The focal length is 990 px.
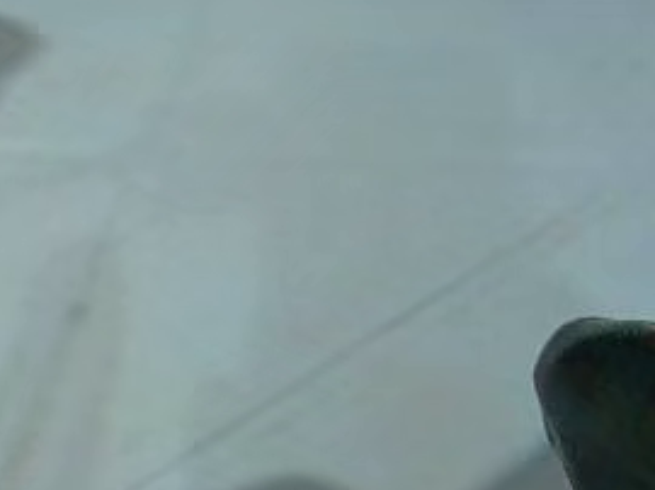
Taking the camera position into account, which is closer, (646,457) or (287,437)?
(646,457)

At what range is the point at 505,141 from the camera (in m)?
0.25

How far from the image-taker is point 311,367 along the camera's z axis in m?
0.18

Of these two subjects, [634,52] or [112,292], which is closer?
[112,292]

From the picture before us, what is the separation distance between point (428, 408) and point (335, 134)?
0.09 m

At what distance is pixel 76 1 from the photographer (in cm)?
28.9

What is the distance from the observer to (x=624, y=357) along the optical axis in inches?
3.70

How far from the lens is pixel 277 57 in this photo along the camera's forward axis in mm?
272

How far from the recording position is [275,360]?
0.18m

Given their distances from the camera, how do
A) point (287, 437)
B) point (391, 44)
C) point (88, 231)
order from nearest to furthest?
point (287, 437)
point (88, 231)
point (391, 44)

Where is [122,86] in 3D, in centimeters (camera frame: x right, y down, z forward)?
(-5.3, -4.1, 25.3)

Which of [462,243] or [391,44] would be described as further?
[391,44]

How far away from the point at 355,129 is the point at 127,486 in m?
0.12

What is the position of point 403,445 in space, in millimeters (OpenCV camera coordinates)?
(13, 34, 168)

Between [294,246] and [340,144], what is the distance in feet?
0.14

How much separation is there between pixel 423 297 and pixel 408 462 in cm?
4.2

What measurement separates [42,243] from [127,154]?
0.124 ft

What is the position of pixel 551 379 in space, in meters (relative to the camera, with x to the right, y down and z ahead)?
(0.023, 0.014, 0.105)

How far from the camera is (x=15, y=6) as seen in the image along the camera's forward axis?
0.929 ft

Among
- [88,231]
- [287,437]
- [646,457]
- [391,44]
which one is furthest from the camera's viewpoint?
[391,44]

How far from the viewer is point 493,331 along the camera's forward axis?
19.3 cm

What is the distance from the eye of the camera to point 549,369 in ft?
0.35
